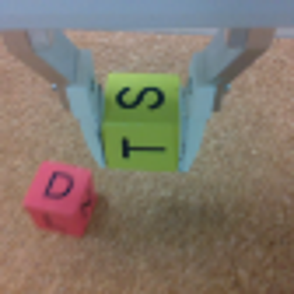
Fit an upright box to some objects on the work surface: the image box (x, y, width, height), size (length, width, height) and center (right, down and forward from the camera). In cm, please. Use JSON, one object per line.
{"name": "red letter cube", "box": [24, 161, 74, 77], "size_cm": [3.7, 3.6, 3.7], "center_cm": [-5.7, 3.6, 25.1]}

